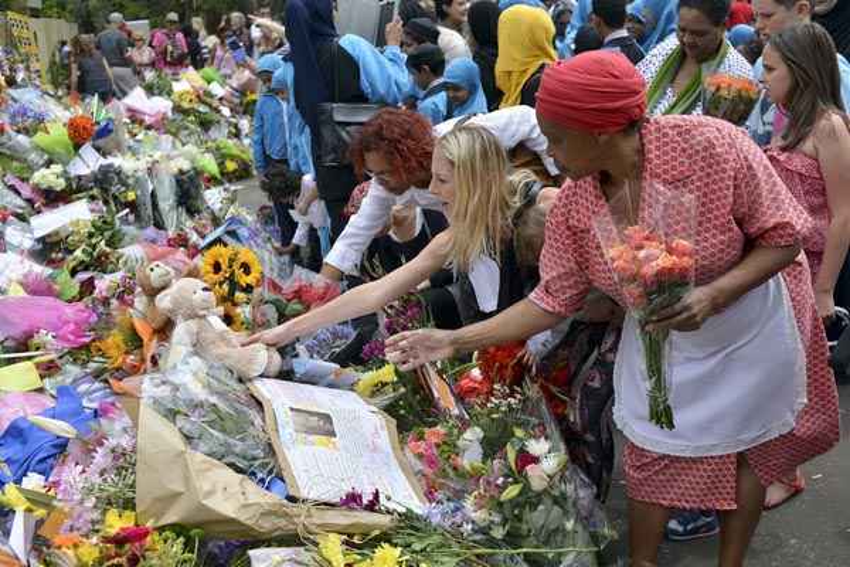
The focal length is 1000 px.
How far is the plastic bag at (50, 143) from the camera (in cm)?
642.6
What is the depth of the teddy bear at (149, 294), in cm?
362.5
